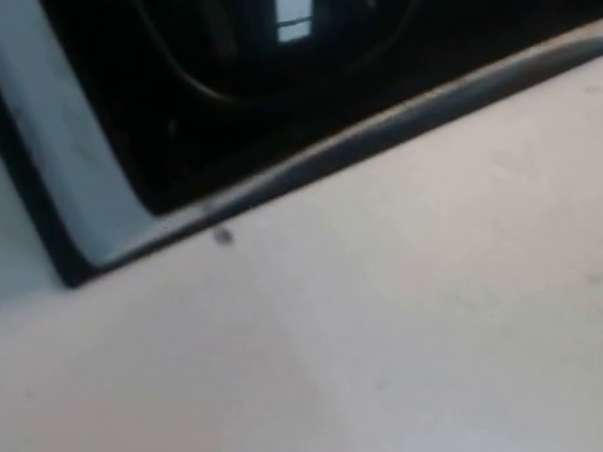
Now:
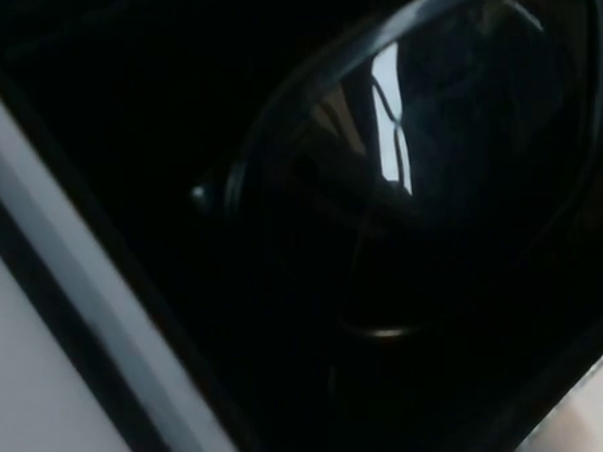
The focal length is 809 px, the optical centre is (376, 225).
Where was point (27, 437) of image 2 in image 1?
out of view
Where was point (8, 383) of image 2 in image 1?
out of view
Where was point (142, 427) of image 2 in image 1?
[3, 113]
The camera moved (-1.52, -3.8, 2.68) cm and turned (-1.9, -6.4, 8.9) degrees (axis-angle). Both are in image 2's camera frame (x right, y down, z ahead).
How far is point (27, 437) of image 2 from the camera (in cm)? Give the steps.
Same point in image 1: out of view, so can't triangulate
Estimated depth ≈ 9.5 cm
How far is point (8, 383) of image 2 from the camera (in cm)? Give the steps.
Same point in image 1: out of view, so can't triangulate
Estimated depth ≈ 9.6 cm
